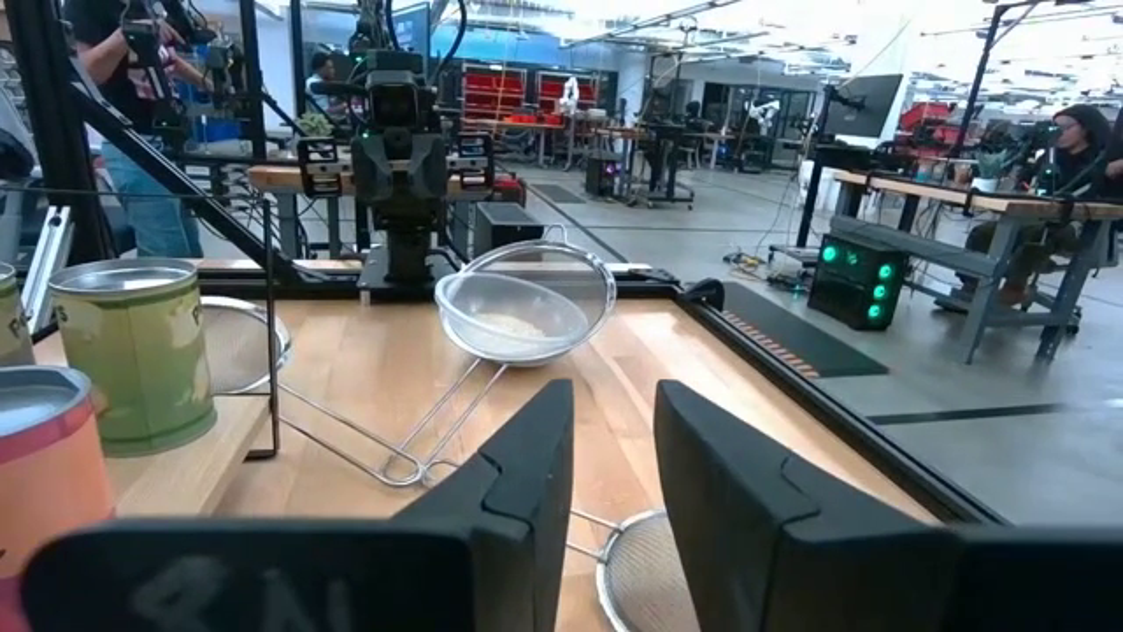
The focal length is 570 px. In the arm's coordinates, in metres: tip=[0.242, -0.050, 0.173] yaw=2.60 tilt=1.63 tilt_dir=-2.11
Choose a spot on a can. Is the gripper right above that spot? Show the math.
Can: at (127, 299)
Spot straight below the gripper: below the picture
Error right in the picture ≈ -0.235 m
Error up in the picture ≈ 0.185 m
Picture right, in the arm's axes = (cos(yaw), sin(yaw)) = (cos(2.60), sin(2.60)) = (-0.857, 0.516)
Picture up, in the arm's axes = (-sin(yaw), cos(yaw)) = (-0.516, -0.857)
Move = error right × picture right + error up × picture up = -0.235 × (-0.857, 0.516) + 0.185 × (-0.516, -0.857) = (0.106, -0.280) m
Target = tip + move = (0.242, -0.050) + (0.106, -0.280) = (0.348, -0.330) m
Distance to move = √(0.106² + (-0.280)²) = 0.299 m
Lined up (within 0.02 m)? 0.299 ≥ 0.02, so no
